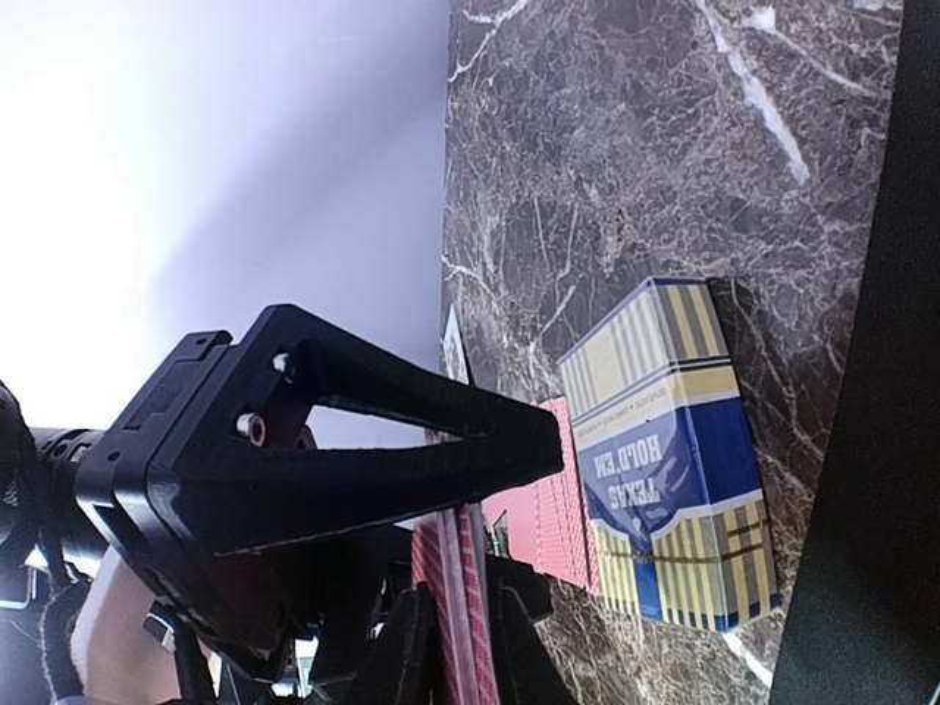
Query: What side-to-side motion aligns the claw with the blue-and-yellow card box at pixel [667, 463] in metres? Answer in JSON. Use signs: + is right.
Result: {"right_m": 0.052}
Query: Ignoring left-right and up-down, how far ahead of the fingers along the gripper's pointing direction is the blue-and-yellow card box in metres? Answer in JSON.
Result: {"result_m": 0.032}
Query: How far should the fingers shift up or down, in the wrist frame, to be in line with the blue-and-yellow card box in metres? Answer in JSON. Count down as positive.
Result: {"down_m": -0.012}
